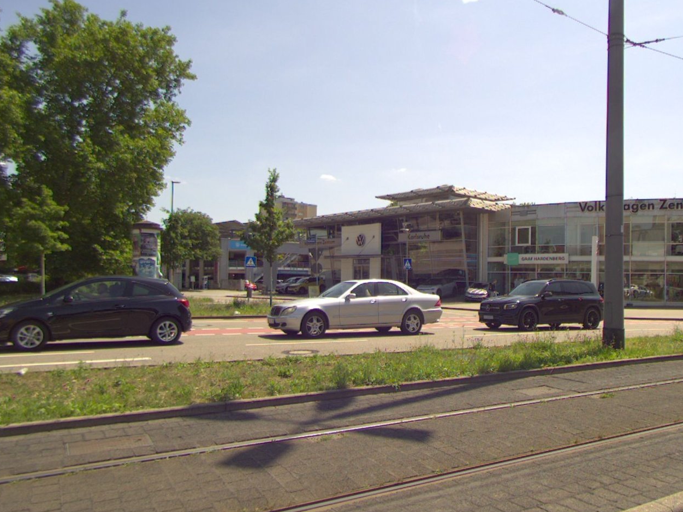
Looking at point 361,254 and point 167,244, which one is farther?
point 361,254

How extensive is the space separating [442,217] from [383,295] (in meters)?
39.7

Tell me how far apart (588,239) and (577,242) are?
4.02 m

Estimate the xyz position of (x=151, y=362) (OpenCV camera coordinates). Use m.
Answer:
(-2.77, 1.50, 8.01)

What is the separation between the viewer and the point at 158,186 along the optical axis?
130ft

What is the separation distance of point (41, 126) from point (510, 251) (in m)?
32.3

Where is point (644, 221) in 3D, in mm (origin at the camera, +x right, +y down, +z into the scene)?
(22942, -2480, 39492)

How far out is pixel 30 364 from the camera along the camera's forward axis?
7880mm

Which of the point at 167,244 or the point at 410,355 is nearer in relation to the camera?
the point at 410,355

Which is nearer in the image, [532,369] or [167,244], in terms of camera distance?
[532,369]

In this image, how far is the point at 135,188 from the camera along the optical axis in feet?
122

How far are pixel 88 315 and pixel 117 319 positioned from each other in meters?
0.54

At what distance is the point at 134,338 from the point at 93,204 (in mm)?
29177

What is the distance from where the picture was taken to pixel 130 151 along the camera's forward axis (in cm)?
3198

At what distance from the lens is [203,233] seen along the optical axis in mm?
75792

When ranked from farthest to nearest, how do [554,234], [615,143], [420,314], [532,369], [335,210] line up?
[335,210] → [554,234] → [420,314] → [615,143] → [532,369]

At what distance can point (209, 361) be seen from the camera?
318 inches

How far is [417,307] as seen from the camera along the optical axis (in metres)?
15.1

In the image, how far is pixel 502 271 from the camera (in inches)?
1713

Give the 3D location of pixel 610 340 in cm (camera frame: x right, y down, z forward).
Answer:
(530, 160, 1029)

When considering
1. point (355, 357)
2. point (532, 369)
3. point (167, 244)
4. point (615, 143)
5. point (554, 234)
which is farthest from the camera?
point (554, 234)

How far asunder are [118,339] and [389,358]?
678cm

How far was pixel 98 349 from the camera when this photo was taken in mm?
10418
